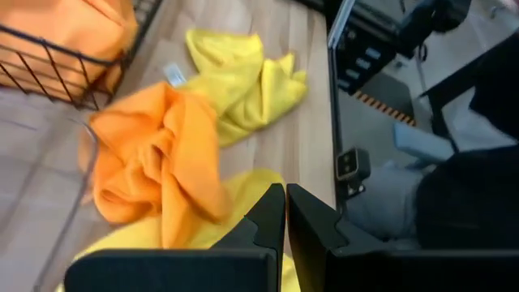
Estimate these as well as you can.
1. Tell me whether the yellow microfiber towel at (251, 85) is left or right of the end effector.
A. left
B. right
A. left
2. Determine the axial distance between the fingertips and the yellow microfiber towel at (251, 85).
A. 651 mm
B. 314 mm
B. 314 mm
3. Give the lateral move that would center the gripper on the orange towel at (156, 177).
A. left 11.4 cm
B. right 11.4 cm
A. left 11.4 cm
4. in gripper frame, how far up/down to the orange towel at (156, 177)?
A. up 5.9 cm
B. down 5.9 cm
B. down 5.9 cm
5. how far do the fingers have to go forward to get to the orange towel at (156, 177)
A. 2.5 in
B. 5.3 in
B. 5.3 in
